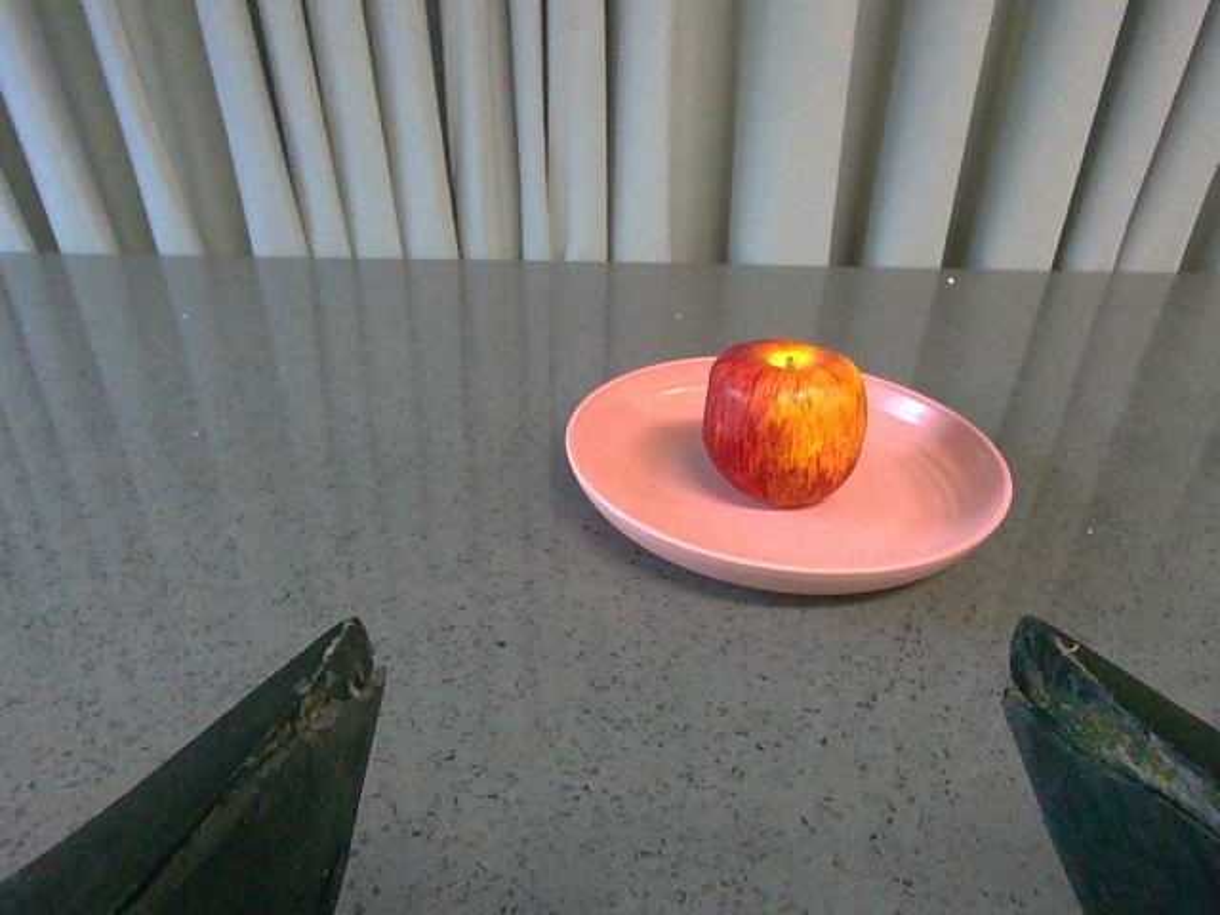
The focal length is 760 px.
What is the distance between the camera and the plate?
13.0 inches from the camera.
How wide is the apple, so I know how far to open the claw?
Somewhere near 2.6 inches.
